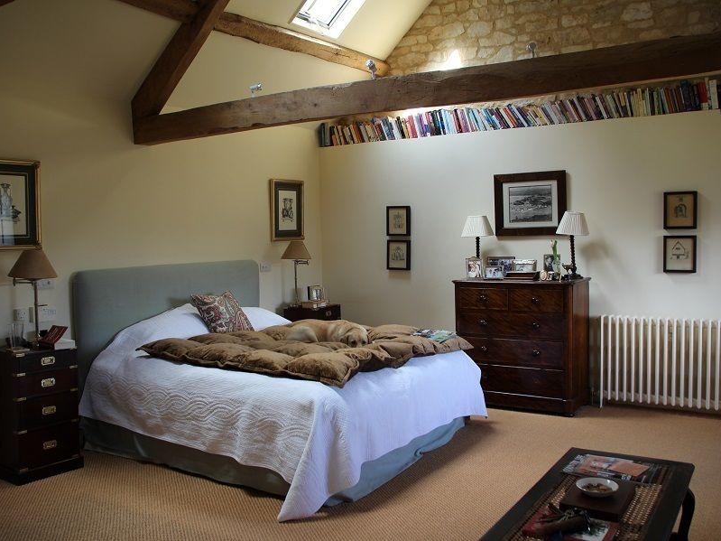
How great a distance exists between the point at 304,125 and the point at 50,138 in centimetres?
281

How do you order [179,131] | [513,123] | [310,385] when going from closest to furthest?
1. [310,385]
2. [179,131]
3. [513,123]

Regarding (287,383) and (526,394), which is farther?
(526,394)

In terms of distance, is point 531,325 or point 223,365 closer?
point 223,365

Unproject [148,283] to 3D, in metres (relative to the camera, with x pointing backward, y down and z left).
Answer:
(-5.54, 0.10, 1.67)

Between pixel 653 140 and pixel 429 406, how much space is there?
2974 millimetres

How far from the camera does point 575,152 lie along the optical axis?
19.8 ft

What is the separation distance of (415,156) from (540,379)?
97.5 inches

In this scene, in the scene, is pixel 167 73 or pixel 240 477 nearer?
pixel 240 477

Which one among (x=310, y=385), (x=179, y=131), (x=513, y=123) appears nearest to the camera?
(x=310, y=385)

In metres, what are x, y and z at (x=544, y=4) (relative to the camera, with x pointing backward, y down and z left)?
(-6.46, -2.44, -1.69)

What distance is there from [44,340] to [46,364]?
0.57ft

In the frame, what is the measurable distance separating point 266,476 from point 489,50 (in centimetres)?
467

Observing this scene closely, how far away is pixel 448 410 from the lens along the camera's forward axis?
4.83m

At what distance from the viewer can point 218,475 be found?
426 centimetres

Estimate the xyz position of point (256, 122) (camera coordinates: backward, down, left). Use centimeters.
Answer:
(-503, -106, 74)

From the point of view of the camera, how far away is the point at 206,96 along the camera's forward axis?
19.9 ft

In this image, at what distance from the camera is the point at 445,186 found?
22.0 ft

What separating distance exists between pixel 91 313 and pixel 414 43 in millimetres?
4223

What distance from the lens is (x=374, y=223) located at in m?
7.16

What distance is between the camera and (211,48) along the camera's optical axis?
18.6 ft

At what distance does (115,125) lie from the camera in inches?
215

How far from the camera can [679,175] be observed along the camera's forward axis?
5.65 meters
